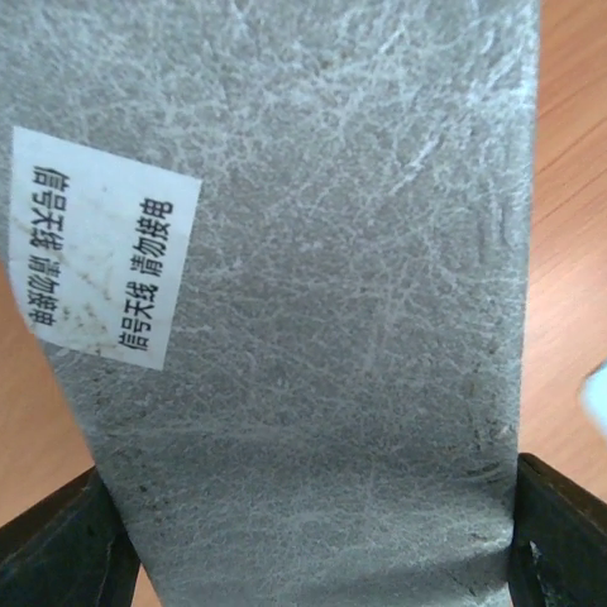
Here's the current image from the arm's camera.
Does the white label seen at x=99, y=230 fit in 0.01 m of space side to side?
No

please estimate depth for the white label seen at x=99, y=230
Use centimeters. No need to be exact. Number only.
6

